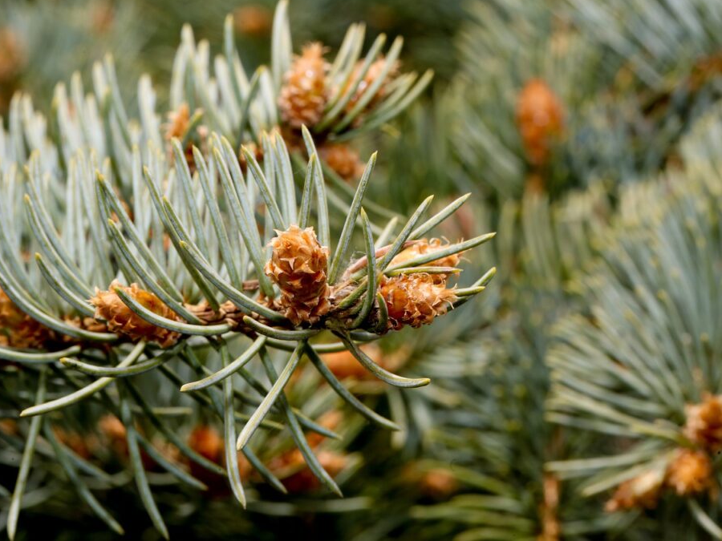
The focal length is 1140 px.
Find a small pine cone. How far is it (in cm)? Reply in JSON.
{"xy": [300, 274], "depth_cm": 16.1}
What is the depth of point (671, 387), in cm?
21.9
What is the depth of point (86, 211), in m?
0.184
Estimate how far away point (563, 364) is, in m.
0.231
